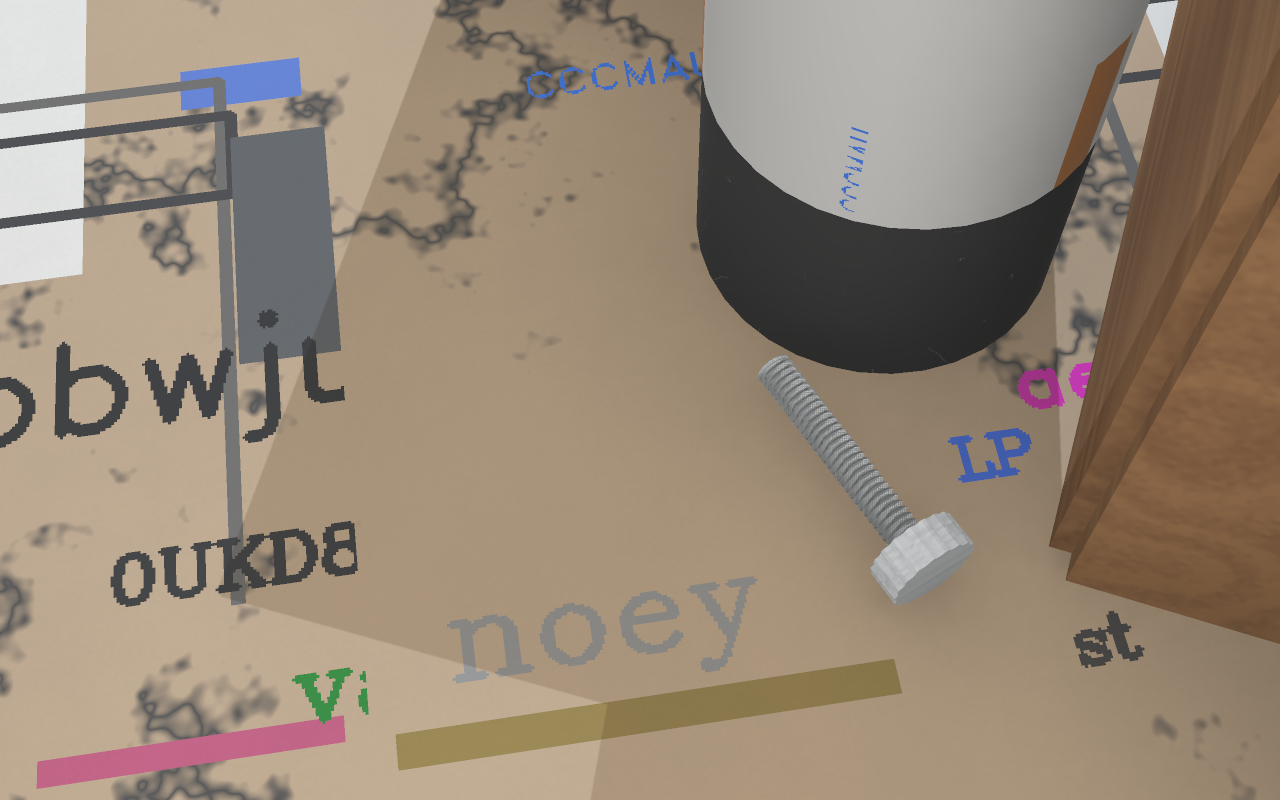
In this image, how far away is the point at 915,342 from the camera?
0.829 ft

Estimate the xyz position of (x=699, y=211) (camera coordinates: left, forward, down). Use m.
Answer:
(-0.010, 0.267, -0.031)

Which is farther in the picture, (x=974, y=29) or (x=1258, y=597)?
(x=1258, y=597)

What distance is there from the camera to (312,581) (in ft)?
0.801

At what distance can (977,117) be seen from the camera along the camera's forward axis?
0.205 meters

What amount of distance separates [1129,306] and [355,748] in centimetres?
12.6

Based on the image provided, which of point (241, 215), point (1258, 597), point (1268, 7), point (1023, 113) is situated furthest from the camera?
point (241, 215)

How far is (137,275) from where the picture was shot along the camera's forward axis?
0.271 meters

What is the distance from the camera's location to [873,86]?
0.202 metres

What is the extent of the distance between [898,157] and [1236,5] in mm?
47

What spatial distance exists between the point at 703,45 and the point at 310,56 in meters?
0.092

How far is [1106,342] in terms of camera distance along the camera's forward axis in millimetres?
248

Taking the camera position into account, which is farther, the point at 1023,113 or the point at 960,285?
the point at 960,285

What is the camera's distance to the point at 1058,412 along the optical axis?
0.257 m

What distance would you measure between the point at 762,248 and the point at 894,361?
3.0cm

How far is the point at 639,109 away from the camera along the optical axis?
28.7cm

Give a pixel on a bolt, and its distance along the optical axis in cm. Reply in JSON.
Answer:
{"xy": [907, 540], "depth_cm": 23.2}

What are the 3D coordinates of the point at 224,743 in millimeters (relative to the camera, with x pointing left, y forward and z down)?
(59, 232, 49)
